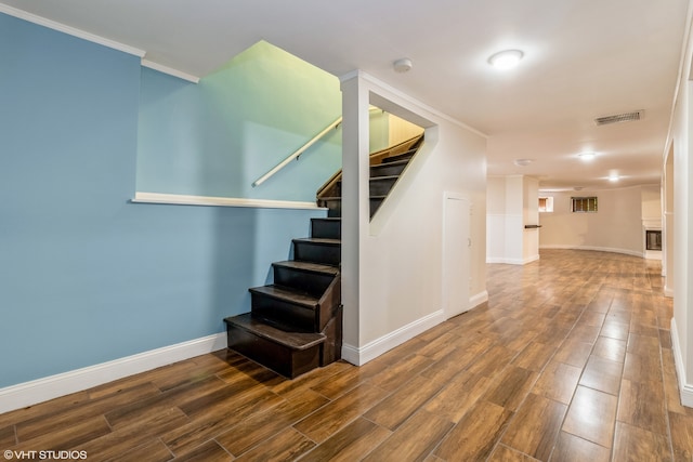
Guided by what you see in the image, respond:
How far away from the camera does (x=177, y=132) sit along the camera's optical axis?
8.56 ft

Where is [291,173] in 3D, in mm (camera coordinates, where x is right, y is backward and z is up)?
(-596, -3473, 626)

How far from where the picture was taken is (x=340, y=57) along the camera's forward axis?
2289 mm

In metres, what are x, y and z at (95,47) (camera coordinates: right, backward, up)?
(-1.65, -2.10, 1.21)

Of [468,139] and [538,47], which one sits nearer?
[538,47]

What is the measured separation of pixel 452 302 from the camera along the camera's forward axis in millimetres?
3678

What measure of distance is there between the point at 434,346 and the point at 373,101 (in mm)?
2257

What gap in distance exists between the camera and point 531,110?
131 inches

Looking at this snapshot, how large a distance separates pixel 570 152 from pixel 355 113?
461cm

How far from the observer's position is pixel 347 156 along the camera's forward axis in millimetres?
2588

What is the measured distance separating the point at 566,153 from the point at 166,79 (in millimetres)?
5898

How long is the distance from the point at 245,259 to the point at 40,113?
1.68 m

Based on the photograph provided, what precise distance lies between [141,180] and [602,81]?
3792 mm

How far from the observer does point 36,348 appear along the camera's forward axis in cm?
194

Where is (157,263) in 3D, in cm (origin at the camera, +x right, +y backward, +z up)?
(-143, -241, -25)

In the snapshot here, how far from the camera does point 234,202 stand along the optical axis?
2848 mm

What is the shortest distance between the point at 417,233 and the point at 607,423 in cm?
189

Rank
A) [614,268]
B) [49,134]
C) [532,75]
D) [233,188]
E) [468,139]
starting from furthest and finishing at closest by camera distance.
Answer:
1. [614,268]
2. [468,139]
3. [233,188]
4. [532,75]
5. [49,134]

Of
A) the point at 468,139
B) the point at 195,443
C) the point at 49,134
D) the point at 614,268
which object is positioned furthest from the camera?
the point at 614,268

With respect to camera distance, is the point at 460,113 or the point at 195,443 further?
the point at 460,113

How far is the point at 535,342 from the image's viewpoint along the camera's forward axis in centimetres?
301

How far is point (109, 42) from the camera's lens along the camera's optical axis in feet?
6.98
